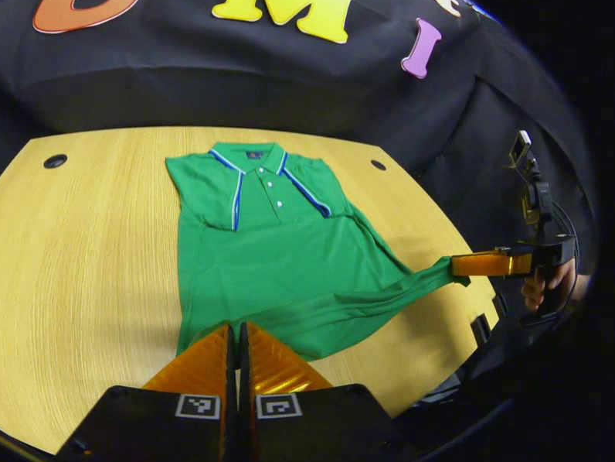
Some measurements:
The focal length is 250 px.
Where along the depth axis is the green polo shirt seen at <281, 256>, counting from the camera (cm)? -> About 32.1 centimeters
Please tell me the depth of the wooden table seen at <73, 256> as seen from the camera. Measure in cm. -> About 19.3 centimeters
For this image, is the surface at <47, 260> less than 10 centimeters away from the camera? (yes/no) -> No
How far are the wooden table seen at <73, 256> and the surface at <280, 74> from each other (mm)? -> About 592 millimeters
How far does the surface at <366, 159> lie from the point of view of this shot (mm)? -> About 699 millimeters
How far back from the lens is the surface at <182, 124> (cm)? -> About 49.1 centimeters
